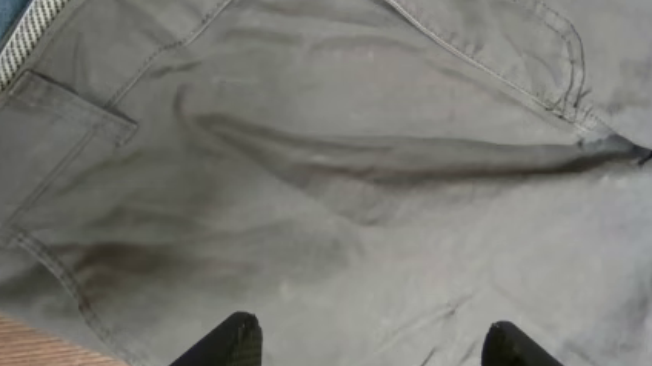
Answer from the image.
**Should an alarm that triggers when the pocket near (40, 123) is right of the gripper in the camera view stay silent?
[A] no [B] yes**
B

**To keep clear of the pocket, should the operator jog the gripper to the right or left, as seen in the camera image?
[A] right [B] left**
A

